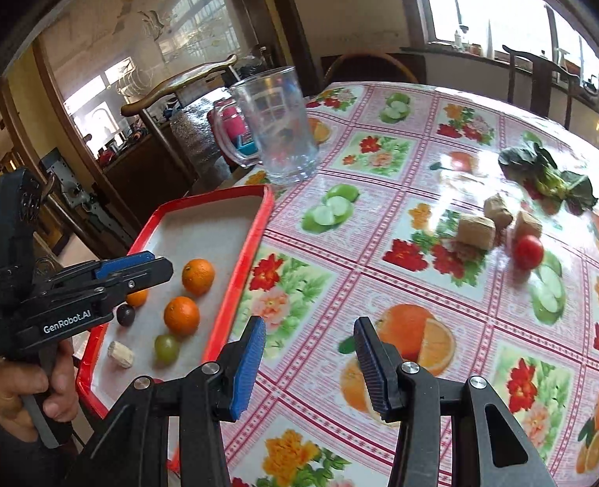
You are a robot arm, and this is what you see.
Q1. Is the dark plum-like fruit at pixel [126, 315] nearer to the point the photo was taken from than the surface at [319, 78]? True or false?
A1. True

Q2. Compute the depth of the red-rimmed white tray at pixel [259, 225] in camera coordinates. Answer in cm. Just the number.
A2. 24.0

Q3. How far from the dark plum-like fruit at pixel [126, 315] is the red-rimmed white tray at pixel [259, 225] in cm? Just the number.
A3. 19.2

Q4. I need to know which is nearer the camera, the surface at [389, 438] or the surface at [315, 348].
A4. surface at [389, 438]

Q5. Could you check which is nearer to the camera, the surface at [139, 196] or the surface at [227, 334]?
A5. surface at [227, 334]

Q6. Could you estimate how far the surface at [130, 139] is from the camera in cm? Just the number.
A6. 88.3

